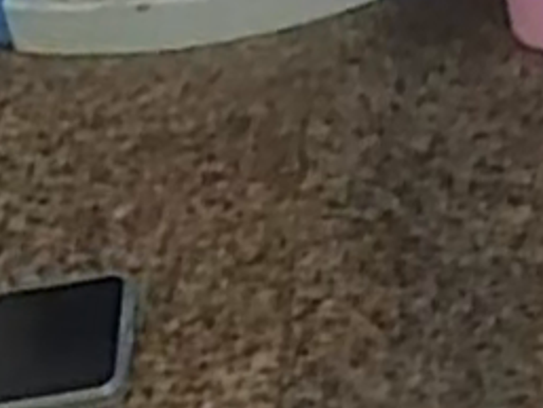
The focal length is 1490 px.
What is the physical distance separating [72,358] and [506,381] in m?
0.183

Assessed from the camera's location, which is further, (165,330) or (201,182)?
(201,182)

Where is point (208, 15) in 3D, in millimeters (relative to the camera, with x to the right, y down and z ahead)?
(-34, -103, 830)

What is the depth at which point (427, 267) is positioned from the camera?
649 mm

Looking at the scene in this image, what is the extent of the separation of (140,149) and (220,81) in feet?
0.212

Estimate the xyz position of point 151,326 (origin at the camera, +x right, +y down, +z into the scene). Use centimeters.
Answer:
(-5.2, 5.4, 65.6)

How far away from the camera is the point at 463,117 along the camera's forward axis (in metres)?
0.729

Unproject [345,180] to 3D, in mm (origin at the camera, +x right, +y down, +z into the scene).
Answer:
(35, -11, 713)

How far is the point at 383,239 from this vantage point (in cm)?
66.8

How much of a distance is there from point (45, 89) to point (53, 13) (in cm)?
4.5

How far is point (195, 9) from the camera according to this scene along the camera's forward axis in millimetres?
828

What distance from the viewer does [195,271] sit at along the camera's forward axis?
681mm

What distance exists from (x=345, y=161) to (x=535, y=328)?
0.524ft

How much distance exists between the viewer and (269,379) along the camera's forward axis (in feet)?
2.015

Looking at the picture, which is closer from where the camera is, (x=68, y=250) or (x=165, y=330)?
(x=165, y=330)

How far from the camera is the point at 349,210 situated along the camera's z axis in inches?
27.20

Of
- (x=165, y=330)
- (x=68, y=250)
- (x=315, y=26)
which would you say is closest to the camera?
(x=165, y=330)

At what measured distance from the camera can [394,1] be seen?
81.2 centimetres

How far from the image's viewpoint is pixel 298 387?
23.86 inches

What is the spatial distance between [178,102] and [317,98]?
78 mm

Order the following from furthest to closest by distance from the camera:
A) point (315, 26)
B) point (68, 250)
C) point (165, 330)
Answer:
point (315, 26)
point (68, 250)
point (165, 330)

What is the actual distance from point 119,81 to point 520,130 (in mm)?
236
